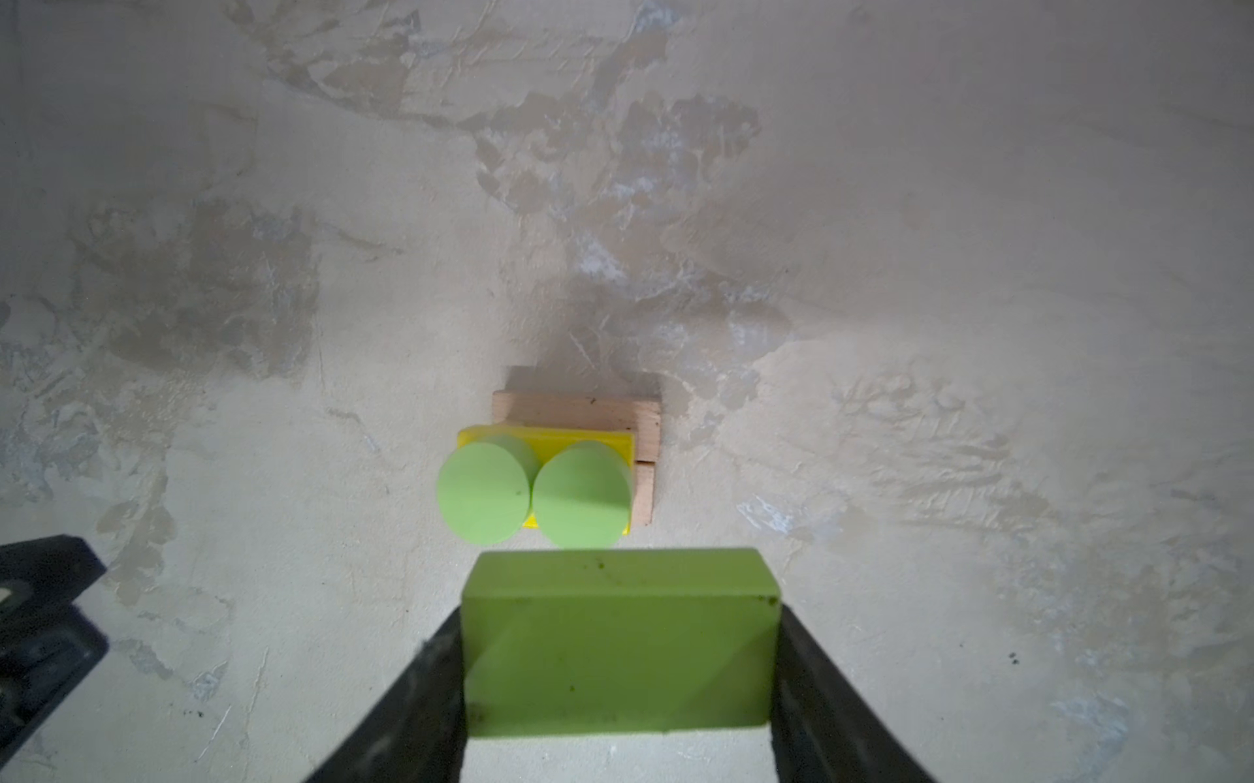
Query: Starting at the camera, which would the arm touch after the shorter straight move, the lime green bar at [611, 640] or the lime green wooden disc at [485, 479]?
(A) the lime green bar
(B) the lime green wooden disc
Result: A
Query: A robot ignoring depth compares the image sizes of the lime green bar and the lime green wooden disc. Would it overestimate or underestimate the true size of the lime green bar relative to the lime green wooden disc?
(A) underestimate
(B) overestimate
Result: B
